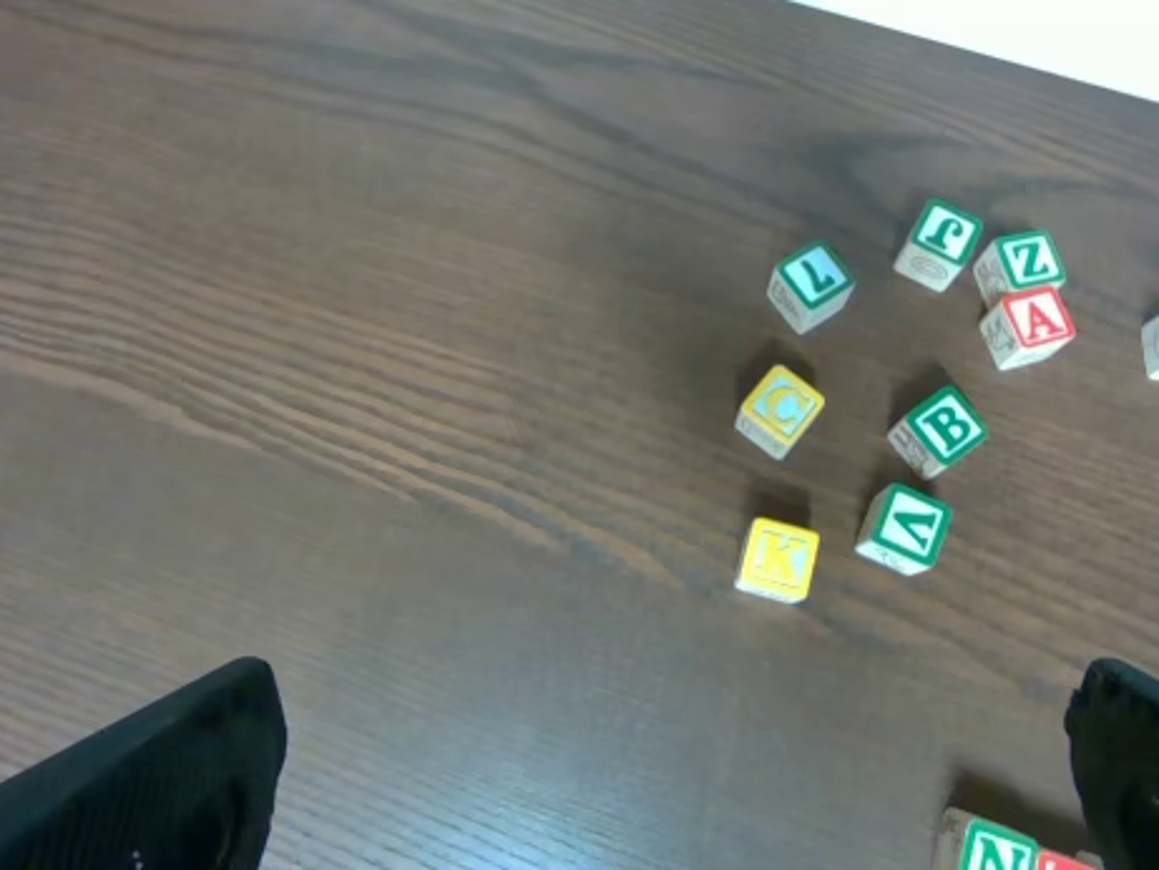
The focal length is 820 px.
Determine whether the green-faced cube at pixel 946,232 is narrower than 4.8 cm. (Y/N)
Y.

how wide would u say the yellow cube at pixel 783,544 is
The width across the yellow cube at pixel 783,544 works out to 3.2 cm.

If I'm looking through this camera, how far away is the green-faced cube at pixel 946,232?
Looking through the camera, the green-faced cube at pixel 946,232 is about 41.2 cm away.

